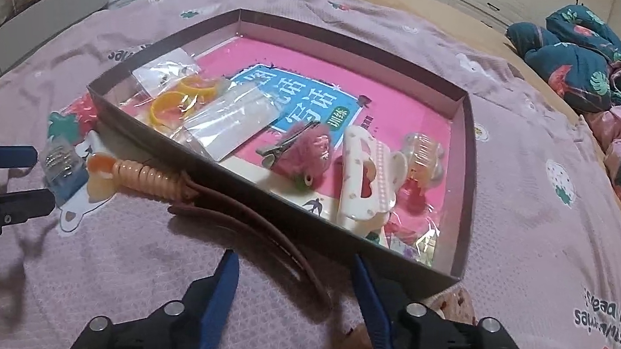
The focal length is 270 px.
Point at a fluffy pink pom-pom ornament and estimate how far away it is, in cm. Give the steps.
Position in the image: (305, 161)
Edge pixels: (292, 177), (329, 134)
Apparent span = √((329 - 292)² + (177 - 134)²) = 57 px
True span ≈ 3.5 cm
Distance from the camera = focal length × true span / apparent span = 270 × 3.5 / 57 = 16.6 cm
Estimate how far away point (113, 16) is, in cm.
34.0
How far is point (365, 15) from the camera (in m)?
0.417
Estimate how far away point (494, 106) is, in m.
0.286
